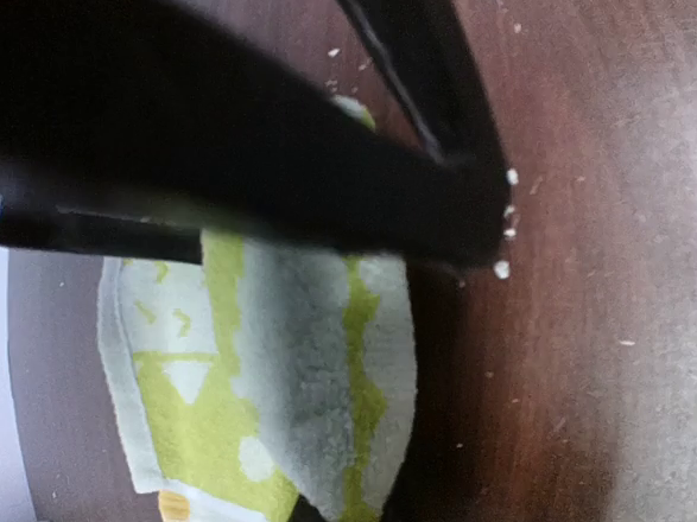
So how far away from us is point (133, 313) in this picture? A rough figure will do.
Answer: 0.13 metres
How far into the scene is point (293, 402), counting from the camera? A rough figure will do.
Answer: 0.08 metres
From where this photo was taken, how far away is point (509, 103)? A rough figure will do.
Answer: 0.09 metres
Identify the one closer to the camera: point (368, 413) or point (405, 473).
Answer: Point (368, 413)
